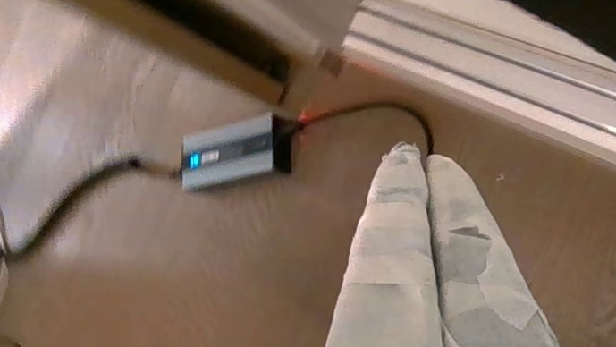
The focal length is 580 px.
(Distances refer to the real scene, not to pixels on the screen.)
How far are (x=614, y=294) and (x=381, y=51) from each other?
1.639 feet

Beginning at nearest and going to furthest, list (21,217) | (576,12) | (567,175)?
(576,12)
(567,175)
(21,217)

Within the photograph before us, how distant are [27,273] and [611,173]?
1358 millimetres

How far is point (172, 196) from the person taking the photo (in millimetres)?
1238

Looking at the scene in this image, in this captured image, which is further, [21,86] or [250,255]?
[21,86]

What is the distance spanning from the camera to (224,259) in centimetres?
111.5

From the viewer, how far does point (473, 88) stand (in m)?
0.812

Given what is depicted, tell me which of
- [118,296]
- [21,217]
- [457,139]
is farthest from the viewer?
[21,217]

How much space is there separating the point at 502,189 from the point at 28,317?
1196 mm

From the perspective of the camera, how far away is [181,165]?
1.158 m

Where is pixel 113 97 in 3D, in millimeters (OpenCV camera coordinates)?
(-459, -178, 1428)

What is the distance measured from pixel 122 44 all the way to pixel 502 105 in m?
0.995

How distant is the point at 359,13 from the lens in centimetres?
95.3

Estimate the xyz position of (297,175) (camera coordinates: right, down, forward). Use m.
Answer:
(-0.016, 0.005, 1.055)

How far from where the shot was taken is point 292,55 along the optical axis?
1.113 metres

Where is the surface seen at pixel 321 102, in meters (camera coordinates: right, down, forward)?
(0.028, -0.128, 1.055)

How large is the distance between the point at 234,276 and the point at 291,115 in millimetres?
321

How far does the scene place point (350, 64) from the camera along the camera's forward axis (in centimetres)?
103.4

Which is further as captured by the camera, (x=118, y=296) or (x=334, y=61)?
(x=118, y=296)

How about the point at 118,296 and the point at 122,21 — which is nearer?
the point at 122,21

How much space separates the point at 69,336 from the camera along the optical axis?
52.86 inches

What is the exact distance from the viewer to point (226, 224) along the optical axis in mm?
1131

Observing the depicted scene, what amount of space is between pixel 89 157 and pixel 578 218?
3.688ft
